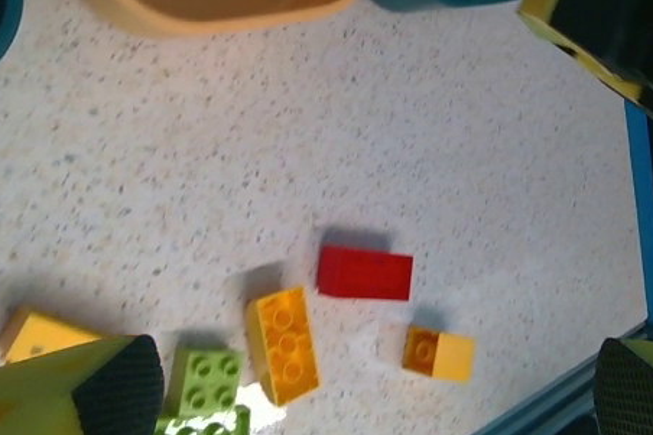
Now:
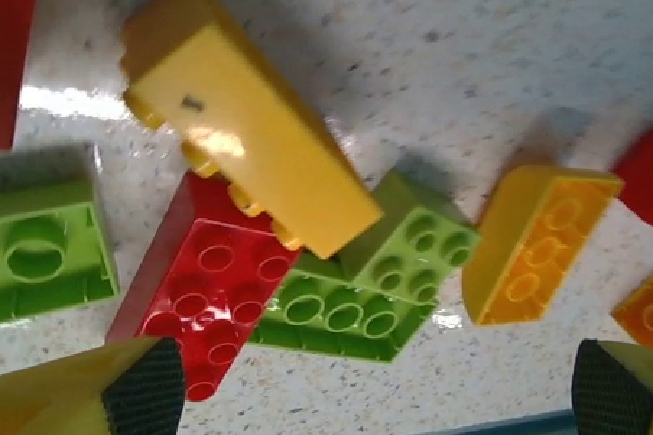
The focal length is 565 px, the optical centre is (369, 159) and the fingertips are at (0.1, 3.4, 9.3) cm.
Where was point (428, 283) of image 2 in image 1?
[225, 393]
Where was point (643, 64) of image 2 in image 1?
[287, 225]
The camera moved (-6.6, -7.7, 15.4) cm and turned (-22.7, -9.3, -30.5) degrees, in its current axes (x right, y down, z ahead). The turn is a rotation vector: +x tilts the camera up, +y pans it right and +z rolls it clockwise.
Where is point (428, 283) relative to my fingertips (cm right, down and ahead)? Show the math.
In image 1: (225, 393)
Lens distortion: small
With the camera's turn undone = (225, 393) rotated by (22.7, 9.3, 30.5) degrees = (288, 91)
Disparity in y = 91 − 283 = -192 px
Pixels from centre = 91 − 159 = -68 px
Depth = (focal length × move down − pixels from centre × move ahead) / disparity = (565 × (-7.7) − (-68) × 15.4) / (-192) = (-4350.5 − (-1047.2)) / (-192) = -3303.3 / (-192) = 17.2 cm
Right of the camera = (x − centre x) × depth / focal length = (428 − 369) × 17.2 / 565 = 1.8 cm
Down from the camera = (y − centre y) × depth / focal length = (283 − 159) × 17.2 / 565 = 3.8 cm
From the fingertips = (right, down, depth) − fingertips = (1.8, 3.8, 17.2) − (0.1, 3.4, 9.3) = (1.7, 0.4, 7.9) cm
Between the fingers? no
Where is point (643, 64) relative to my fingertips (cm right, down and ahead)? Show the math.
In image 1: (287, 225)
Lens distortion: small
With the camera's turn undone = (287, 225) rotated by (22.7, 9.3, 30.5) degrees = (412, -21)
Disparity in x = 412 − 643 = -231 px
Pixels from centre = 412 − 369 = 43 px
Depth = (focal length × move right − pixels from centre × move ahead) / disparity = (565 × (-6.6) − 43 × 15.4) / (-231) = (-3729 − 662.2) / (-231) = -4391.2 / (-231) = 19.0 cm
Right of the camera = (x − centre x) × depth / focal length = (643 − 369) × 19.0 / 565 = 9.2 cm
Down from the camera = (y − centre y) × depth / focal length = (64 − 159) × 19.0 / 565 = -3.2 cm
From the fingertips = (right, down, depth) − fingertips = (9.2, -3.2, 19.0) − (0.1, 3.4, 9.3) = (9.1, -6.6, 9.7) cm
Between the fingers? no
